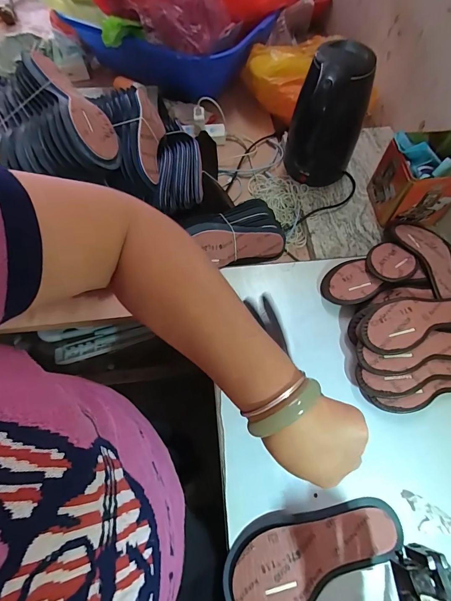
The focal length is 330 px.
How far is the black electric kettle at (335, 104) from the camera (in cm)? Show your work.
Edges: (354, 40), (305, 184)
Physical size ≈ 31.8 cm
Size in pixels = √((354 − 305)² + (184 − 40)²) = 152 px
Depth = focal length × physical size ÷ size in pixels = 330 × 31.8 ÷ 152 = 69.0 cm
